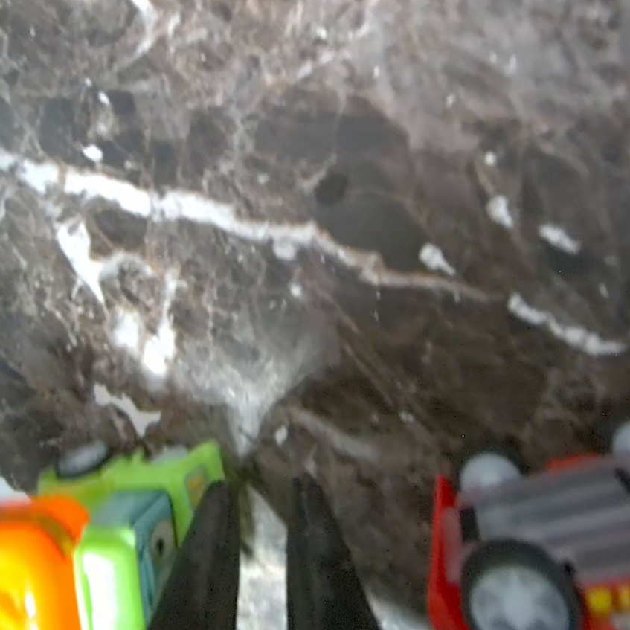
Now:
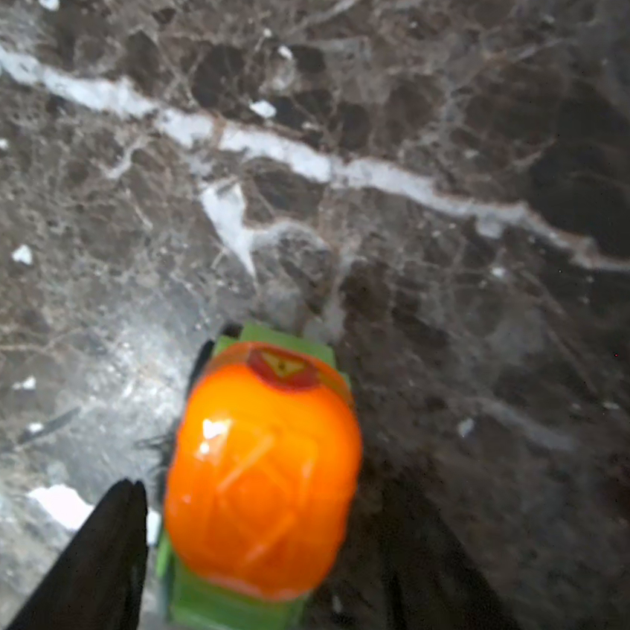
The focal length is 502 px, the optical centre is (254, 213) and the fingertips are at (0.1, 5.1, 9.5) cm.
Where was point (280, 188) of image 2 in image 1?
[114, 224]
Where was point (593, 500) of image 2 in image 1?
[398, 505]
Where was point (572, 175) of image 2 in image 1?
[354, 192]
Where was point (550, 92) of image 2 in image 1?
[328, 110]
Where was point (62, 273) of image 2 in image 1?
out of view
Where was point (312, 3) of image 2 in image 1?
[119, 48]
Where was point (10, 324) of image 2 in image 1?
out of view
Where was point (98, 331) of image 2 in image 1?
[2, 353]
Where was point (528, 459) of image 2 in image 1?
[337, 465]
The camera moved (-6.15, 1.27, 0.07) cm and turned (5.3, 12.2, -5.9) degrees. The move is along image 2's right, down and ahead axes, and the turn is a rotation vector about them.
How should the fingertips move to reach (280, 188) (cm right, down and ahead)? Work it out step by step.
In image 1: (114, 224)
Lens distortion: small
Without the rotation = (114, 224) rotated by (-5.3, -12.2, 5.9) degrees = (-14, 252)
Disparity in x = -14 - 280 = -294 px
Pixels from centre = -14 - 254 = -268 px
Depth = (focal length * move right - pixels from centre * move ahead) / disparity = (502 * (-6.15) - (-268) * 0.07) / (-294) = (-3087.3 - (-18.76)) / (-294) = -3068.54 / (-294) = 10.4 cm
Right of the camera = (x - centre x) * depth / focal length = (280 - 254) * 10.4 / 502 = 0.5 cm
Down from the camera = (y - centre y) * depth / focal length = (188 - 213) * 10.4 / 502 = -0.5 cm
Offset = (right, down, depth) - fingertips = (0.5, -0.5, 10.4) - (0.1, 5.1, 9.5) = (0.4, -5.6, 0.9) cm
Between the fingers? no
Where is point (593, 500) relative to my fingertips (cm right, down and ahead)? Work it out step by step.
In image 1: (398, 505)
Lens distortion: small
Without the rotation = (398, 505) rotated by (-5.3, -12.2, 5.9) degrees = (259, 568)
Disparity in x = 259 - 593 = -334 px
Pixels from centre = 259 - 254 = 5 px
Depth = (focal length * move right - pixels from centre * move ahead) / disparity = (502 * (-6.15) - 5 * 0.07) / (-334) = (-3087.3 - 0.35) / (-334) = -3087.65 / (-334) = 9.2 cm
Right of the camera ≈ 6.3 cm
Down from the camera ≈ 4.9 cm
Offset = (right, down, depth) - fingertips = (6.3, 4.9, 9.2) - (0.1, 5.1, 9.5) = (6.2, -0.2, -0.3) cm
Between the fingers? no
